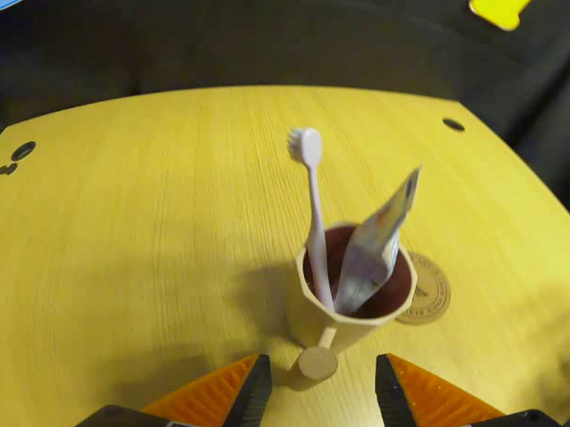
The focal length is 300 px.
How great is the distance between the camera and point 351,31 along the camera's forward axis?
15.93 inches

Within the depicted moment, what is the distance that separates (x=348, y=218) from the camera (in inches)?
12.82

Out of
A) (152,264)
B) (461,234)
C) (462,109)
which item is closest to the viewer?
(152,264)

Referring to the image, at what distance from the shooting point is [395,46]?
1.441ft

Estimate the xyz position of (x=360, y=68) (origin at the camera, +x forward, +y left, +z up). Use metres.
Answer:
(0.489, -0.130, 0.315)

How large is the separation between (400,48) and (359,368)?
1.867 ft

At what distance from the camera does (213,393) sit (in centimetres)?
9.7

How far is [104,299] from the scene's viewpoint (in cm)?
23.2

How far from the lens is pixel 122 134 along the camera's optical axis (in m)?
0.40

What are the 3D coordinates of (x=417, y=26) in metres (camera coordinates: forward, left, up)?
(0.392, -0.214, 0.386)

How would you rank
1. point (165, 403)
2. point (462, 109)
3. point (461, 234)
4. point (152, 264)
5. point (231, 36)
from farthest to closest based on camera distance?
point (462, 109)
point (231, 36)
point (461, 234)
point (152, 264)
point (165, 403)

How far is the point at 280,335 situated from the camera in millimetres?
231

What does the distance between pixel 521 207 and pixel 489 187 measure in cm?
7.0

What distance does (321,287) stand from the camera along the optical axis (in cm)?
16.6

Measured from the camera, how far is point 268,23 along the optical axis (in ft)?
1.24

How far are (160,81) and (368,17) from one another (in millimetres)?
371

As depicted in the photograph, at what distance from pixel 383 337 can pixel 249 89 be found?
499mm

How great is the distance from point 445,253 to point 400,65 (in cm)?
42.7

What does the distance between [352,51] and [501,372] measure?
1.912 ft

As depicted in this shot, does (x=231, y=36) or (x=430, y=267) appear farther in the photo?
(x=231, y=36)

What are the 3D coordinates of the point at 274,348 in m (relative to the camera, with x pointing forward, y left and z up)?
(0.222, 0.012, -0.125)

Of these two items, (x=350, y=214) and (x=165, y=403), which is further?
(x=350, y=214)

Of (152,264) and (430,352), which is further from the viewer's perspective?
(152,264)
